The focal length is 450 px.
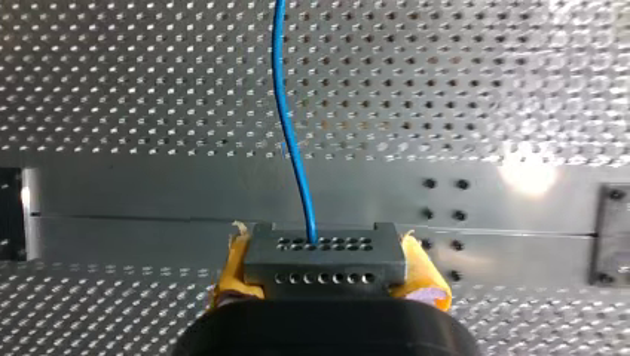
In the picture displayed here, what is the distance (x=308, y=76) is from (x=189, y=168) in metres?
0.151

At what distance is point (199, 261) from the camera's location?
18.30 inches

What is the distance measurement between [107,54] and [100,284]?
0.238 meters

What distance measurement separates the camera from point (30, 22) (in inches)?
17.58

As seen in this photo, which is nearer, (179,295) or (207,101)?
(207,101)

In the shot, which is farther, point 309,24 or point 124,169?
point 124,169

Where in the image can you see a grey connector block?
[324, 257]

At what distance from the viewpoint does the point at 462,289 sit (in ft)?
1.458

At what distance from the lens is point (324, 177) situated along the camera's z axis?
44.2cm

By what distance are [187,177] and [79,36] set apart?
174mm

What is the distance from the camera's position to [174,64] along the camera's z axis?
1.440ft

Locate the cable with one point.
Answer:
(291, 134)

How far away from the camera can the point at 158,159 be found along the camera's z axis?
1.490ft

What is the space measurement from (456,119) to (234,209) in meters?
0.235

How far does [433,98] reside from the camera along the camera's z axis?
0.422m

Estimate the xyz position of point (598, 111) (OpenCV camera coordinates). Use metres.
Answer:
(0.257, -0.072, 0.411)

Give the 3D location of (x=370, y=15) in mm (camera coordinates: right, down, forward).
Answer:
(50, -163, 417)

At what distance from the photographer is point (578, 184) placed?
16.59 inches
